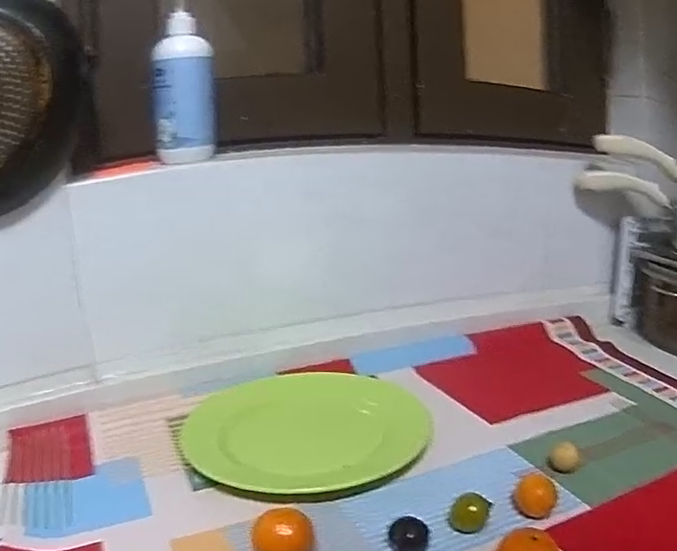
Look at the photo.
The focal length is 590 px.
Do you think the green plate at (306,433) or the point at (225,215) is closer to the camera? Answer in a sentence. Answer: The green plate at (306,433) sits closer.
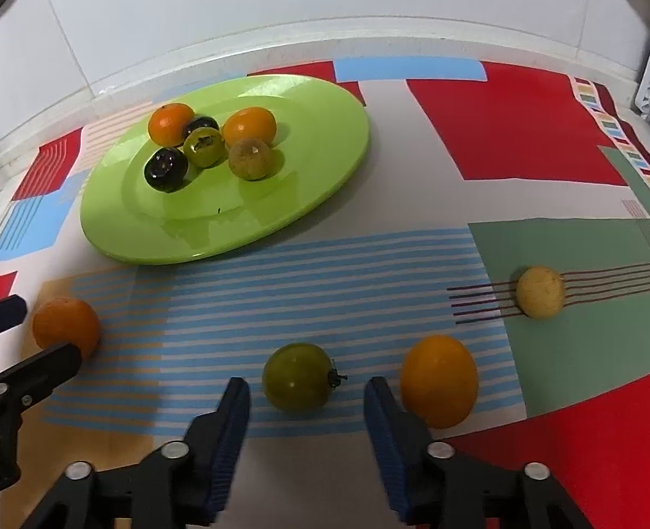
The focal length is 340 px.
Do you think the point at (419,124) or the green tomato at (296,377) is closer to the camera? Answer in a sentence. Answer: The green tomato at (296,377) sits closer.
